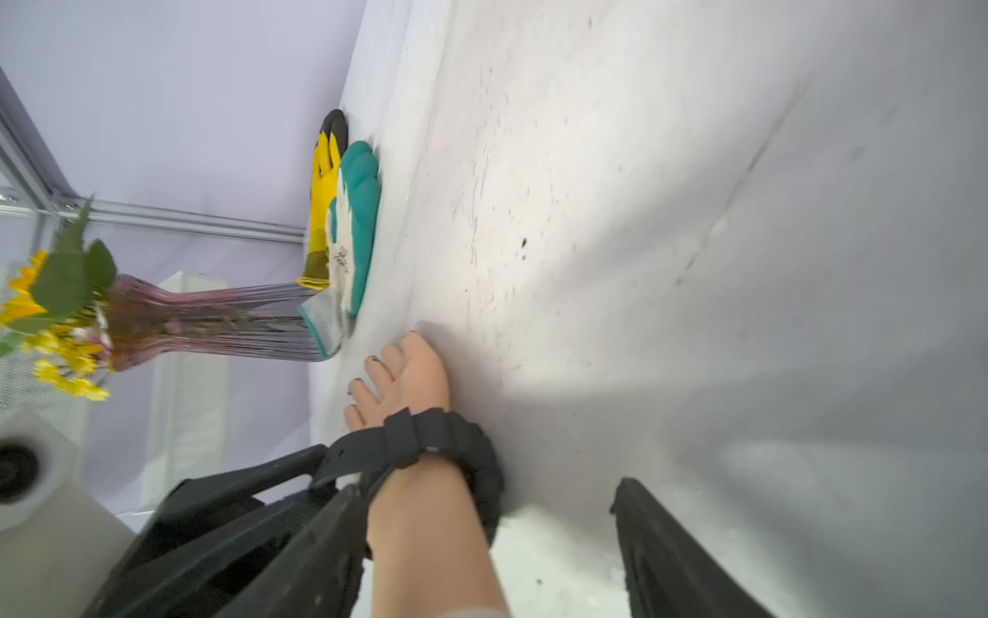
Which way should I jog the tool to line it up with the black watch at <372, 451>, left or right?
left
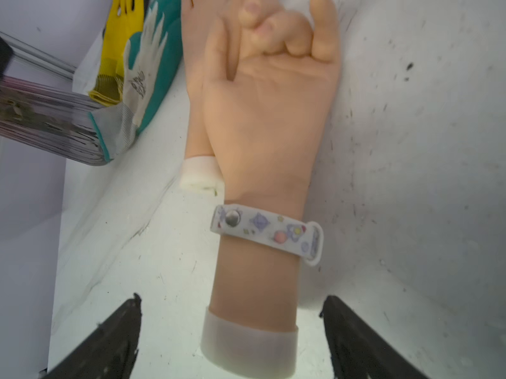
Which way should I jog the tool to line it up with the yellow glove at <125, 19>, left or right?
left
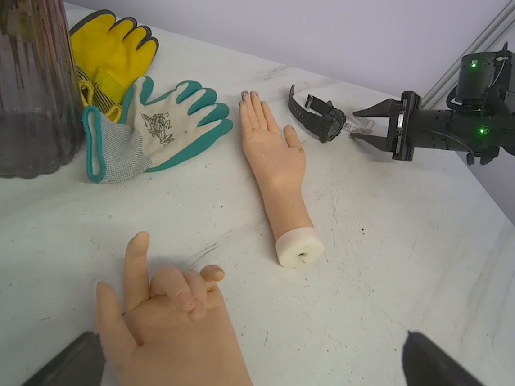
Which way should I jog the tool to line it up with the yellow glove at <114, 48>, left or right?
left
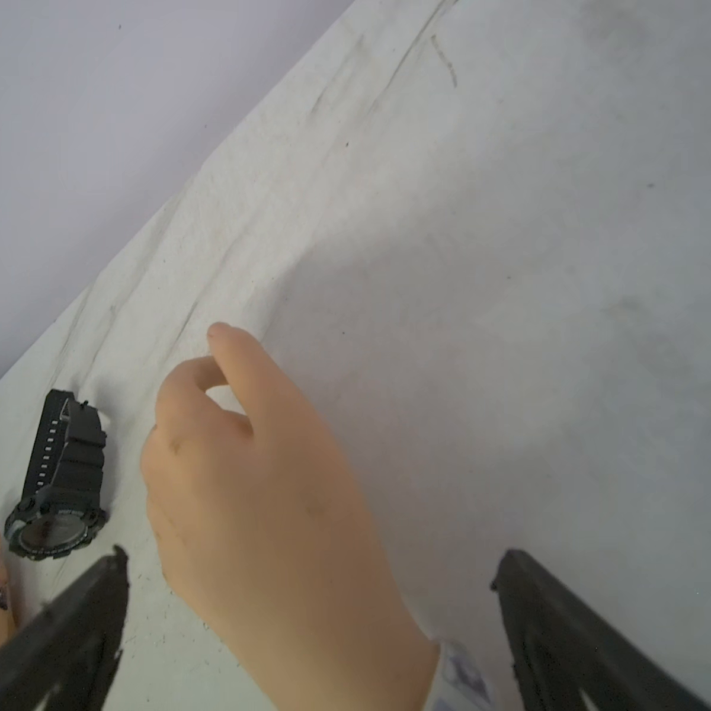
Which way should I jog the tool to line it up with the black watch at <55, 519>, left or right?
left
